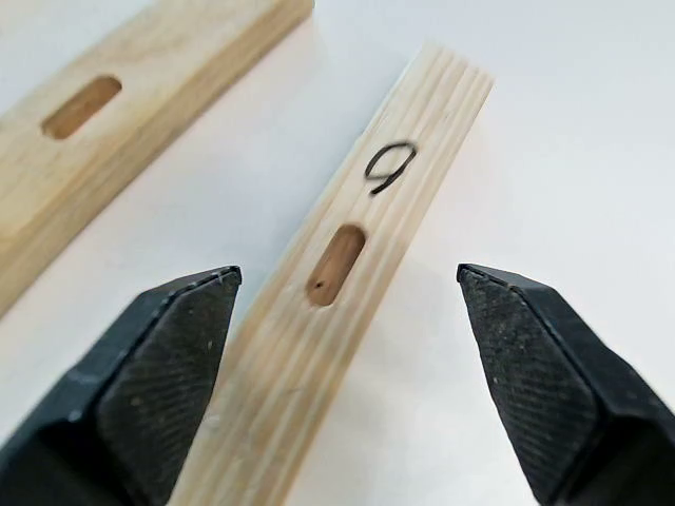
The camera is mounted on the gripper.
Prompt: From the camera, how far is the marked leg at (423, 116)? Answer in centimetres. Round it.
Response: 14

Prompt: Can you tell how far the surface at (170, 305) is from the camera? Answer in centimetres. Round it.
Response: 7

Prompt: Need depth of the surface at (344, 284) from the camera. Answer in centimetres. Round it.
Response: 11

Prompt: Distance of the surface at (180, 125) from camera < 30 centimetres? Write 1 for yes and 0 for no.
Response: 1

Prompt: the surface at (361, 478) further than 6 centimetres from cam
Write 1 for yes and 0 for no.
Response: 1

